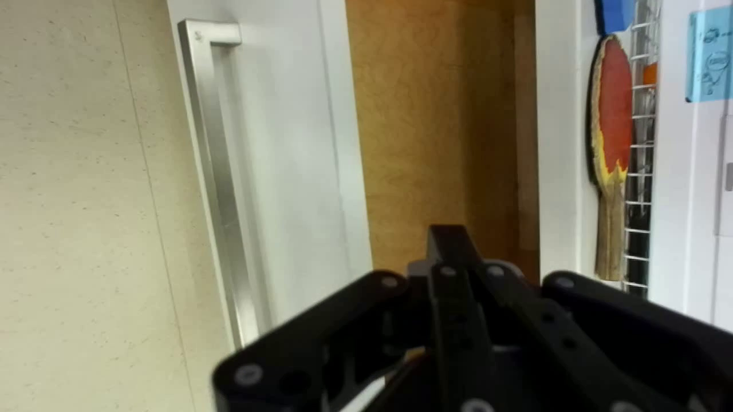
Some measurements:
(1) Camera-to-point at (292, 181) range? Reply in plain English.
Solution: The distance between the lens and the point at (292, 181) is 24.8 centimeters.
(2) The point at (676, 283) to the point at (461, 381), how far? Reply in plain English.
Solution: Going straight from the point at (676, 283) to the point at (461, 381) covers 55.2 centimeters.
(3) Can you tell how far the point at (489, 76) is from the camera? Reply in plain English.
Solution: The point at (489, 76) sits 59.2 centimeters from the camera.
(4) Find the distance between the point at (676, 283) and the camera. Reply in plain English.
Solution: The z-distance from the camera to the point at (676, 283) is 49.9 centimeters.
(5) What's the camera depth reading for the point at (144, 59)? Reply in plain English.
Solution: The point at (144, 59) sits 96.0 centimeters from the camera.
